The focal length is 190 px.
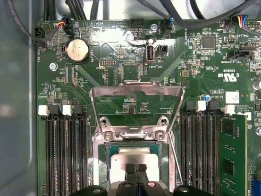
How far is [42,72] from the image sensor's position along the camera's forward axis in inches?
6.78

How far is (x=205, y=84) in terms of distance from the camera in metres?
0.18

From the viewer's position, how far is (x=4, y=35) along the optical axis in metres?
0.13

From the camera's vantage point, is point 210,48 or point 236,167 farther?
point 210,48

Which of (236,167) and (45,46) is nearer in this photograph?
(236,167)

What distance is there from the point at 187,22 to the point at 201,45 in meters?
0.03

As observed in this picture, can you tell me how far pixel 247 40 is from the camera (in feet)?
0.59

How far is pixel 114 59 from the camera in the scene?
0.17m

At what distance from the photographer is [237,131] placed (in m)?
0.15

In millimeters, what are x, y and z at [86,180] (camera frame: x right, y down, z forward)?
(-41, 76, 171)

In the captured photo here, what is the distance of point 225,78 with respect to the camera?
17.9 centimetres

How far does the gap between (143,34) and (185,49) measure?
0.140ft

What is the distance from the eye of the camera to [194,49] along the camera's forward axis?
0.18 meters

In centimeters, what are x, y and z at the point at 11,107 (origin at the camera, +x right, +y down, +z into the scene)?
(-8.9, 0.7, 13.7)

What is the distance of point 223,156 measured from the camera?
6.46 inches

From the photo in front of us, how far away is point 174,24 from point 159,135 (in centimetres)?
10.6

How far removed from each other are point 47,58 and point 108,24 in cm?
6.6

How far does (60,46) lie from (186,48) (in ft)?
0.39

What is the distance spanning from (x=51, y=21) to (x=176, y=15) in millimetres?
114

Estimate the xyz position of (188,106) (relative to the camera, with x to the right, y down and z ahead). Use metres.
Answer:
(0.049, 0.008, 0.159)
